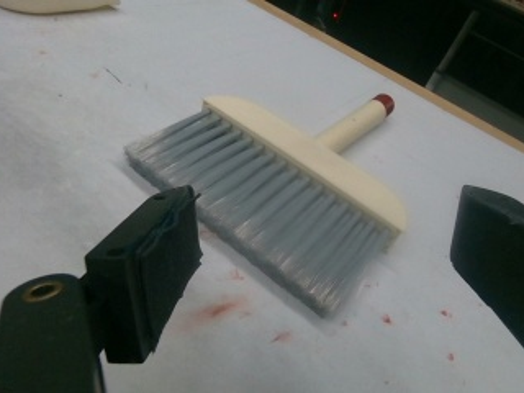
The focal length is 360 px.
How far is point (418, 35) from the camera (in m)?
1.605
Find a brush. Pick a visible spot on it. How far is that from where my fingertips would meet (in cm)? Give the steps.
Where the fingertips would meet: pixel (325, 217), depth: about 11.2 cm
Brush: pixel (279, 203), depth: about 20.5 cm
Forward = object depth - fingertip depth = 20.5 - 11.2 = 9.3 cm
Right of the fingertips: about -1.9 cm
Down from the fingertips: about -0.2 cm
Straight-line distance = sqrt(forward^2 + right^2 + down^2) = sqrt(9.3^2 + (-1.9)^2 + (-0.2)^2) = 9.5 cm
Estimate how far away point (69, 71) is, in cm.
26.0
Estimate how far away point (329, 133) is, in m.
0.269
